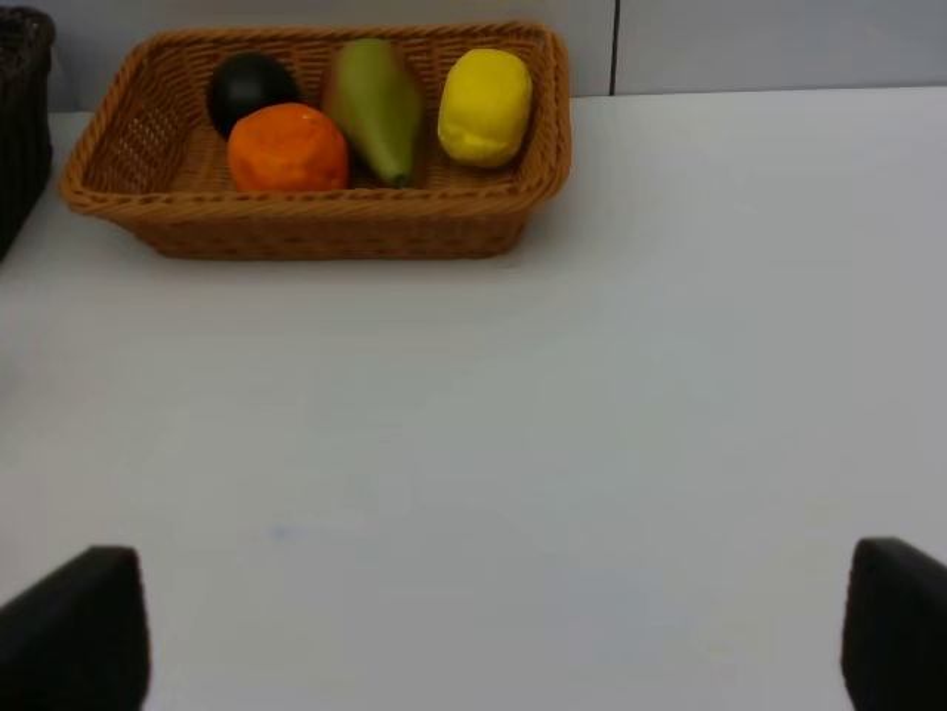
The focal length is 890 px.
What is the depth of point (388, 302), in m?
0.533
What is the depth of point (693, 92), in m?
0.661
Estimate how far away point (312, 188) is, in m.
0.542
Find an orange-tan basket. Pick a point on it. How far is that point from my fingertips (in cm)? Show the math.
Where the fingertips would meet: pixel (505, 590), depth ≈ 12.0 cm
Orange-tan basket: pixel (342, 228), depth ≈ 51.9 cm
Forward = object depth - fingertip depth = 51.9 - 12.0 = 39.9 cm
Right of the fingertips ≈ -7.9 cm
Down from the fingertips ≈ -10.8 cm
Distance = √(forward² + right² + down²) = √(39.9² + (-7.9)² + (-10.8)²) = 42.1 cm
